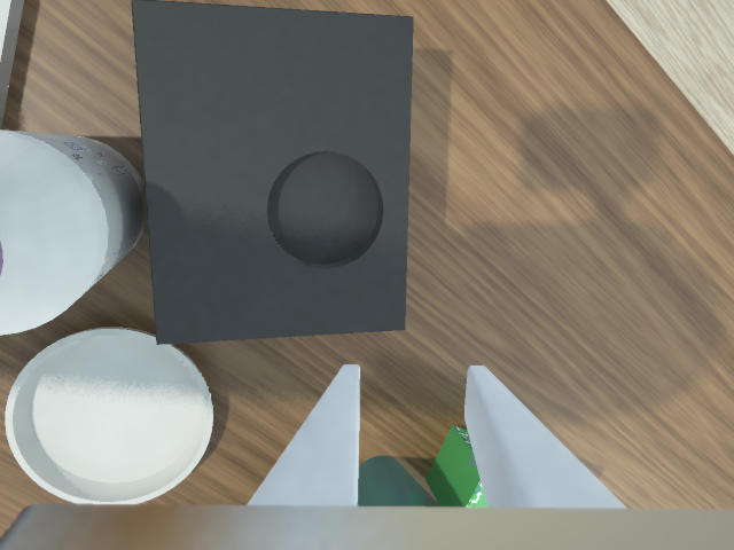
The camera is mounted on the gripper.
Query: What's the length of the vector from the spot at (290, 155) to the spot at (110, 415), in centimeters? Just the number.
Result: 16.2
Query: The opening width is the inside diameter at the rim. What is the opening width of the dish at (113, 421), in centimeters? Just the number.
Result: 8.3
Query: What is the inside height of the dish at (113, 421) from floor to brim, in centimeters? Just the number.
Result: 1.0
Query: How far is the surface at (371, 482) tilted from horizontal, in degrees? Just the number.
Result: 90
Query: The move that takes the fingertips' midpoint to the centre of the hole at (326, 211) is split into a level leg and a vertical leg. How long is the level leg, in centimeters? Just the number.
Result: 2.8
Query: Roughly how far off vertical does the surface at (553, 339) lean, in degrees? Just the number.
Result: 90
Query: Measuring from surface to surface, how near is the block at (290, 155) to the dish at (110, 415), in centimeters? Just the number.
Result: 1.7
